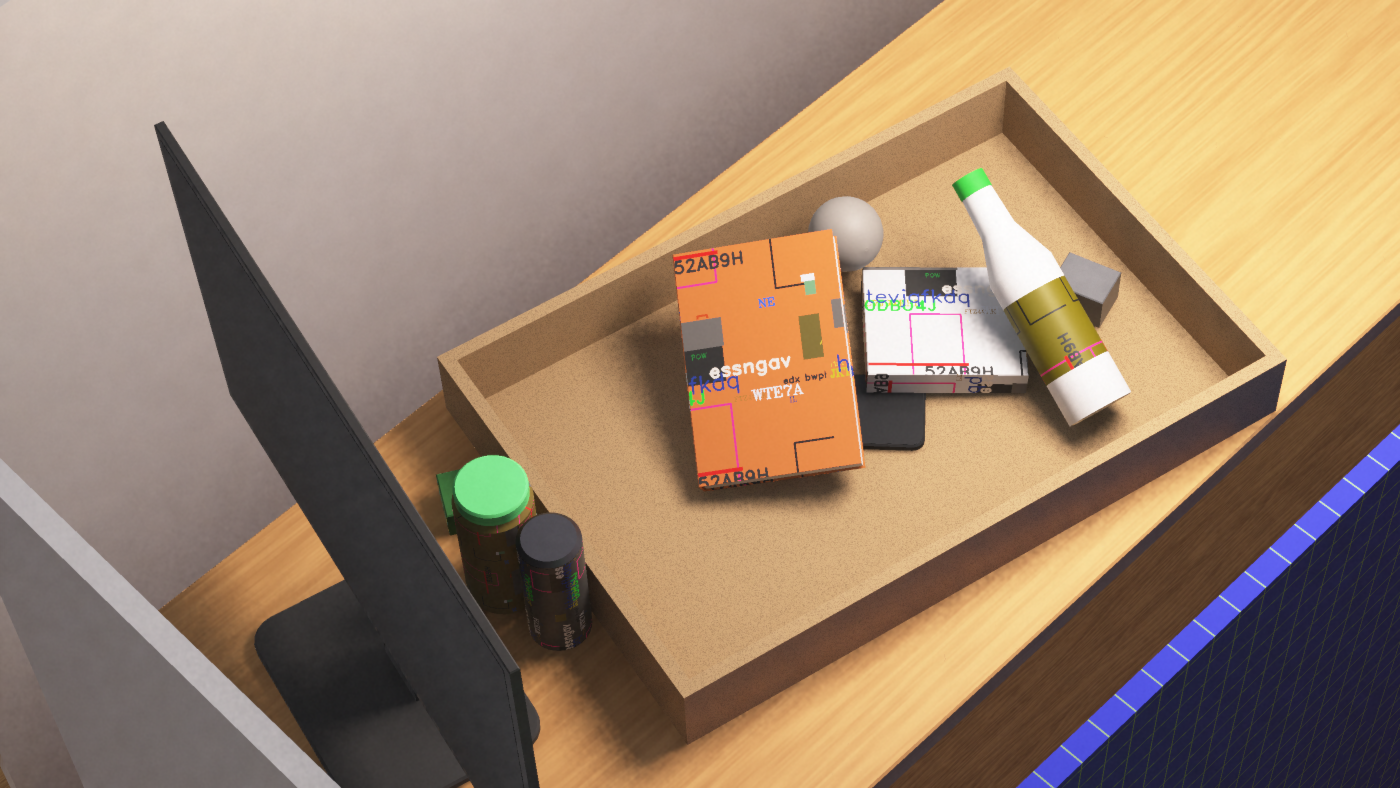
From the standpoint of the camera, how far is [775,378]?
2.44 metres

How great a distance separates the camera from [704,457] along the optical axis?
2.44 m

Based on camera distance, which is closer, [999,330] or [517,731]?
[517,731]

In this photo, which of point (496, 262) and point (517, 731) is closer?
point (517, 731)

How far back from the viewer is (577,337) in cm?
253.3

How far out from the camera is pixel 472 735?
6.890ft

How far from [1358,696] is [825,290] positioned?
1.970 ft

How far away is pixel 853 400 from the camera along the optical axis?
242.0 cm

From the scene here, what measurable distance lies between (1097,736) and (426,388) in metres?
1.28

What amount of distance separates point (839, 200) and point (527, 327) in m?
0.30

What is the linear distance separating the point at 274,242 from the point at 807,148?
0.53 m

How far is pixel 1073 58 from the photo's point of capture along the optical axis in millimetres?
2737

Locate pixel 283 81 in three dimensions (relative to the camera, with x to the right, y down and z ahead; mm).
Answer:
(-384, -288, 2655)

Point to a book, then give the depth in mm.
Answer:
[768,361], 2441 mm

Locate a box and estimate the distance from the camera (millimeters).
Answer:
(938, 333), 2504 millimeters

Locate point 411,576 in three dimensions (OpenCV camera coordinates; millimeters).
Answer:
(-203, 129, 2028)

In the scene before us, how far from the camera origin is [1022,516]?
236.0 cm

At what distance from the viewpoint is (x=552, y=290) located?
3228 millimetres

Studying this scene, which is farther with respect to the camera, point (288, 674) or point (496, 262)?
point (496, 262)
